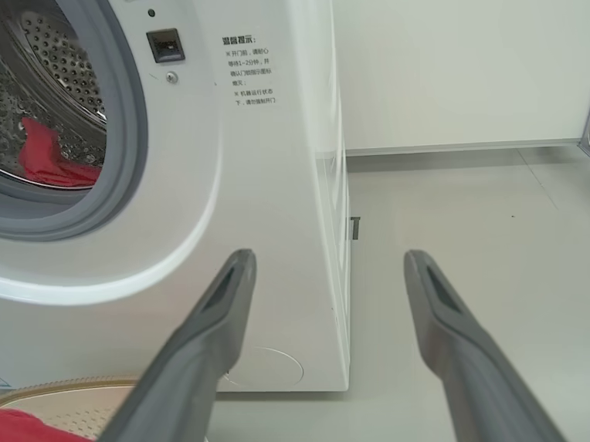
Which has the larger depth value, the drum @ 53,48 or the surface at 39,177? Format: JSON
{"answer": "drum @ 53,48"}

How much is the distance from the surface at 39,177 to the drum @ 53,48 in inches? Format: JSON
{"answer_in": 12}

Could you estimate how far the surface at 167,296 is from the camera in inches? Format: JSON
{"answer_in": 15}

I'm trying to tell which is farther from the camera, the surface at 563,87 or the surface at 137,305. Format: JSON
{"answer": "surface at 563,87"}

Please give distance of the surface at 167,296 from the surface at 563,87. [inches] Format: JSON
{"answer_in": 33}

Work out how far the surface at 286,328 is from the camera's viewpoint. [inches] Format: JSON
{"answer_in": 15}

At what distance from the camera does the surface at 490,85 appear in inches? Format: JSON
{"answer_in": 30}

